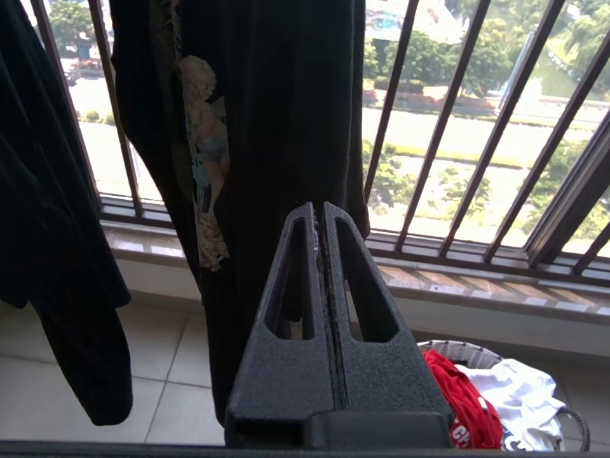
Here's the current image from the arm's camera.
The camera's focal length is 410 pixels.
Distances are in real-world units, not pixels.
(1) Distance between point x=406, y=20 and point x=561, y=140 please
Solution: Around 0.493 m, point to point.
(2) Now find how far point x=110, y=223 is from point x=470, y=151.
Solution: Estimated: 1.081 m.
(3) Please tell me the depth of point x=539, y=436 as seen from the camera.
Solution: Looks like 0.867 m.
(4) When you look at this picture and think about how far things are from the camera, which would you say is nearer, point x=561, y=140 or point x=14, y=376?
Solution: The nearer one is point x=561, y=140.
(5) How far is point x=406, y=20 from where the picture was taken?
Solution: Its depth is about 0.860 m.
(6) What is the depth value of point x=470, y=151?
Solution: Somewhere near 1.062 m.
(7) I want to know how far point x=558, y=327 is from the camera.
Solution: Roughly 1.257 m from the viewpoint.
